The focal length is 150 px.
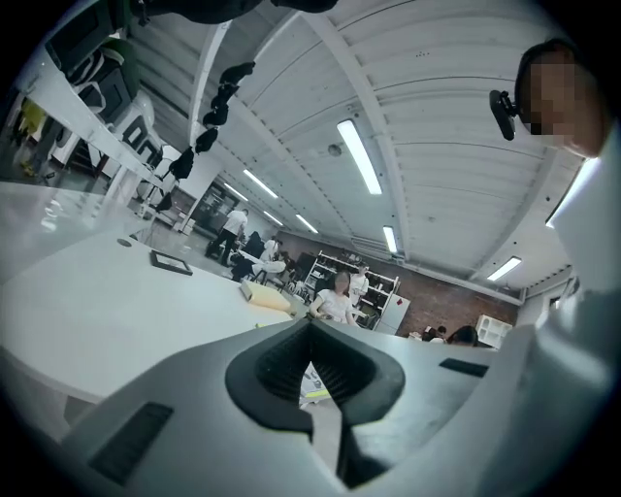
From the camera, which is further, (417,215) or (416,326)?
(416,326)

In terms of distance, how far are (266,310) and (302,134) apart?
2.601 m

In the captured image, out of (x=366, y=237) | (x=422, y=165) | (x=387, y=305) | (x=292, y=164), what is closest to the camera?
(x=422, y=165)

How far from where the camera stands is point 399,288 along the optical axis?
149.60 inches

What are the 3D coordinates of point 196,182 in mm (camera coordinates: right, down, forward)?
(-3350, -1963, 3532)

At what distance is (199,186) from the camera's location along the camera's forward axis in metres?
3.639

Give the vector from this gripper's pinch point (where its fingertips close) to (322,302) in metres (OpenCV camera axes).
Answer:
(0.136, 0.523, 1.376)

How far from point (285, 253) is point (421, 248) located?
11.411 feet

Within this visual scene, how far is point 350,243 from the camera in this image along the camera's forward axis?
4765mm

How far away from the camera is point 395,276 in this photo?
401.9 centimetres

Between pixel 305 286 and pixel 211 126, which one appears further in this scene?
pixel 305 286

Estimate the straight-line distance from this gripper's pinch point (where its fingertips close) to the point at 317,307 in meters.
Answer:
1.476

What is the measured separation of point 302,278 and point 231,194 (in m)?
3.651

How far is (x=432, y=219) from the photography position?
2.308 meters

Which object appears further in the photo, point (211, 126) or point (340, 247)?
point (340, 247)

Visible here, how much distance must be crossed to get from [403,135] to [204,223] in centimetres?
527.6

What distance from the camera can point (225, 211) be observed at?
4.332 metres

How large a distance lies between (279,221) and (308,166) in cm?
262.8

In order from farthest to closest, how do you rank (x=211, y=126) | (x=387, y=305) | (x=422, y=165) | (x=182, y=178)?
(x=387, y=305) → (x=422, y=165) → (x=182, y=178) → (x=211, y=126)

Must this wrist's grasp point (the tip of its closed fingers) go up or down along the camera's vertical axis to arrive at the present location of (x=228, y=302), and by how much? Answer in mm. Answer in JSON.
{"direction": "down", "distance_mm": 133}

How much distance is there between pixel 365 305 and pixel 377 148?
3.629m

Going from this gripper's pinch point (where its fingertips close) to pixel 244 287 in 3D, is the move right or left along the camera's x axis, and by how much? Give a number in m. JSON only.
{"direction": "left", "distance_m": 0.303}

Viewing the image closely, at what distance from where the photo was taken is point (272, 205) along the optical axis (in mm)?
5130

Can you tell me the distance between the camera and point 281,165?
3.089 meters

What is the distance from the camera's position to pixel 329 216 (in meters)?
4.446

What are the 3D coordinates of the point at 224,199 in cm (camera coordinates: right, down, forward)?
(-271.3, -155.6, 422.7)

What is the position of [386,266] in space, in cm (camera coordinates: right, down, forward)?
(243.6, 59.0, 427.2)
